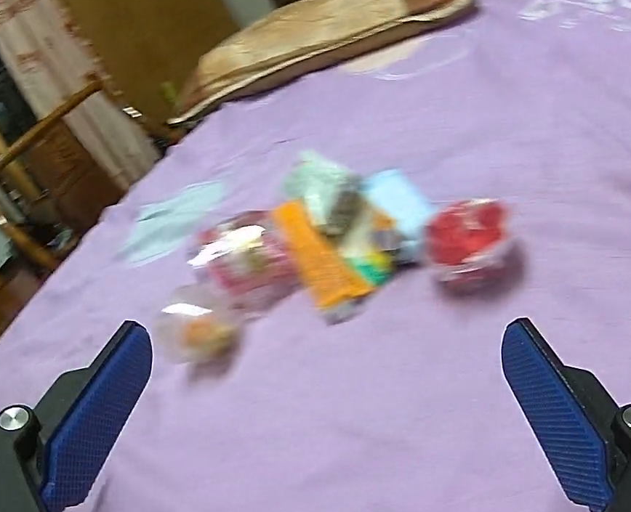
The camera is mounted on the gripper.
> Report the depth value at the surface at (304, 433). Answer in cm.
around 22.7 cm
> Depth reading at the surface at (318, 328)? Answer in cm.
around 28.2 cm
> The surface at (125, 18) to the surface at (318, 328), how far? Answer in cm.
around 229.2 cm
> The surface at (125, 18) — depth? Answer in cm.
around 192.9 cm
